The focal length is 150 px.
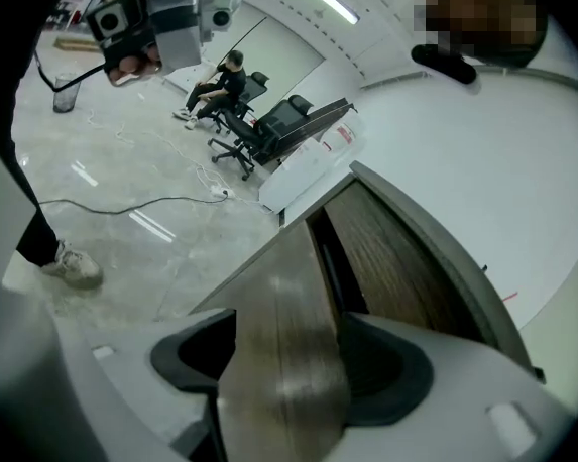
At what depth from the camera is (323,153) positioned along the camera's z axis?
1.269m

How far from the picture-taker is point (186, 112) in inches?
52.51

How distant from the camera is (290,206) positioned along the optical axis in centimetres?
161.1

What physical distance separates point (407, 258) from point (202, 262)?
0.833m

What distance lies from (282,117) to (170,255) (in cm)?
174.4

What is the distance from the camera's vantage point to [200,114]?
142.3 cm

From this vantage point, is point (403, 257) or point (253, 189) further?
point (253, 189)

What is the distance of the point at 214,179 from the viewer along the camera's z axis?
1.200 meters

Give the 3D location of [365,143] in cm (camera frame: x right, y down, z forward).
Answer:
(68.7, -78.8, 119.1)

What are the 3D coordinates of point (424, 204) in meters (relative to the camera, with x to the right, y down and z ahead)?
(0.602, -0.124, 0.549)

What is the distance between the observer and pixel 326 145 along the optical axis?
1287 millimetres

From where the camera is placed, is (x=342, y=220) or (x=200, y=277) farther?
(x=200, y=277)

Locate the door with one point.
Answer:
(282,332)

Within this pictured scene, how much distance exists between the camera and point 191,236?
29.38 inches

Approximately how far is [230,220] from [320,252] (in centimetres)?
103.0

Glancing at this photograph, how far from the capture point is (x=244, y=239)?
106.4 centimetres

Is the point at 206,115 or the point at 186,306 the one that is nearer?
the point at 186,306

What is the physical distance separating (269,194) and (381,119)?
54.93 inches
